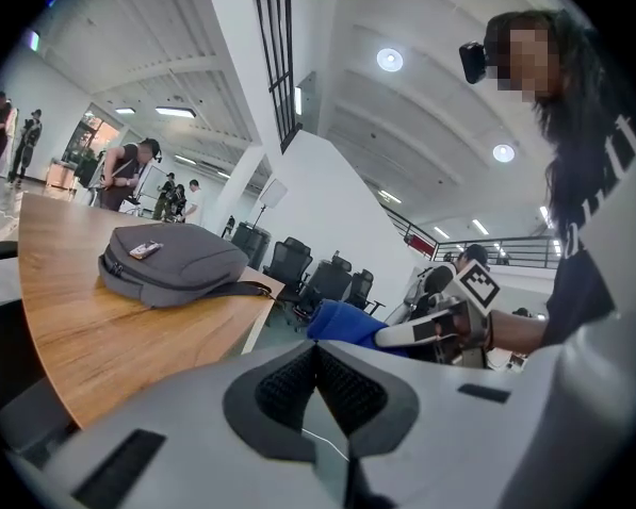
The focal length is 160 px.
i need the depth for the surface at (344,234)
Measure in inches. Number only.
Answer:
129.0
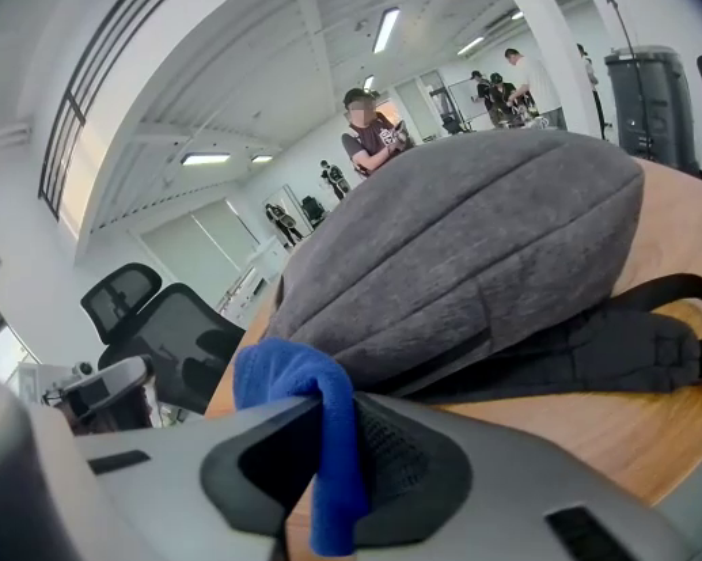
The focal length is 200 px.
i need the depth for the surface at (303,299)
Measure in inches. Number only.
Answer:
6.9
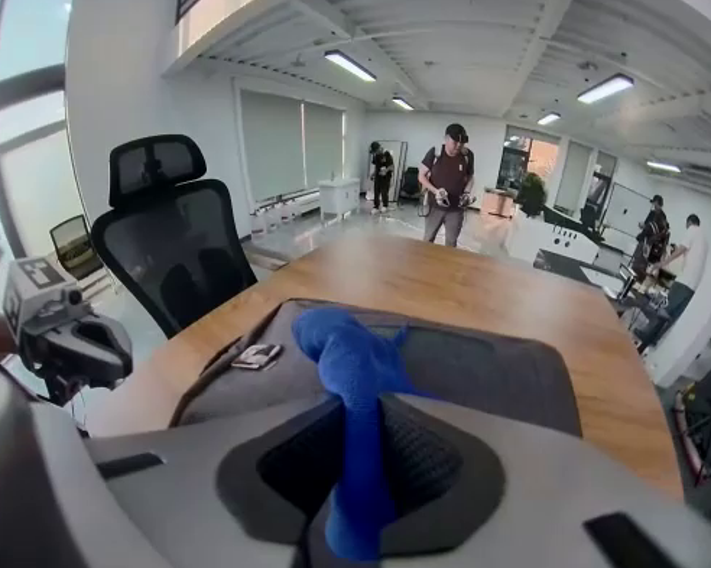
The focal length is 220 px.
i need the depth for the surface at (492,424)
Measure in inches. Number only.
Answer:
2.4
